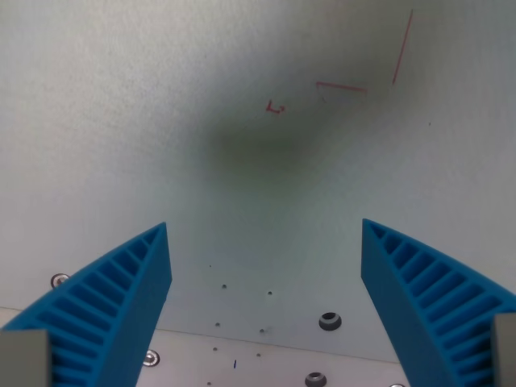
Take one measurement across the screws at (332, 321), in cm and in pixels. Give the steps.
Actual span ≈ 1.7 cm
Opposite edges: (318, 321), (341, 321)
Span in the image = 341 - 318 = 23 px
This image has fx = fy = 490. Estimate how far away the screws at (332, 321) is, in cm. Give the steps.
Depth = focal length · actual span / span in the image = 490 · 1.7 / 23 = 36.2 cm
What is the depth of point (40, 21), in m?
0.278
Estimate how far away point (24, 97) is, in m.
0.297
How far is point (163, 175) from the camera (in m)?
0.320
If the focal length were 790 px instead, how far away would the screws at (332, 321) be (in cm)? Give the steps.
Depth = focal length · actual span / span in the image = 790 · 1.7 / 23 = 58.4 cm
